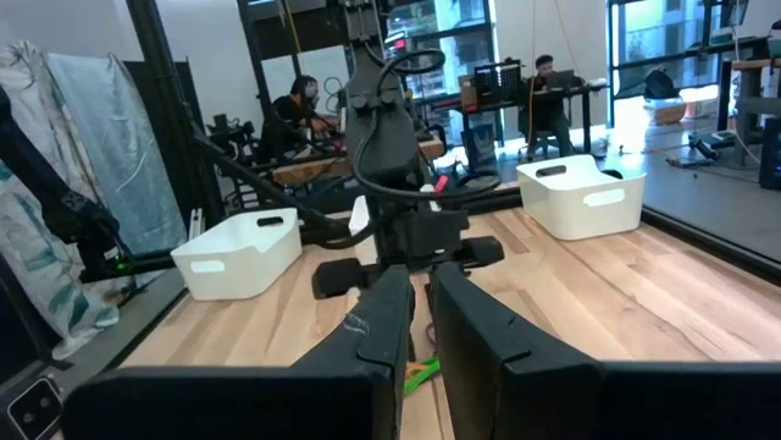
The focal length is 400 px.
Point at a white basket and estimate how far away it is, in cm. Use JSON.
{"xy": [232, 262], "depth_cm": 56.9}
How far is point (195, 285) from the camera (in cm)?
59.6
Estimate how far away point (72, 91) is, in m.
1.328
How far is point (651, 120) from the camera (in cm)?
399.0
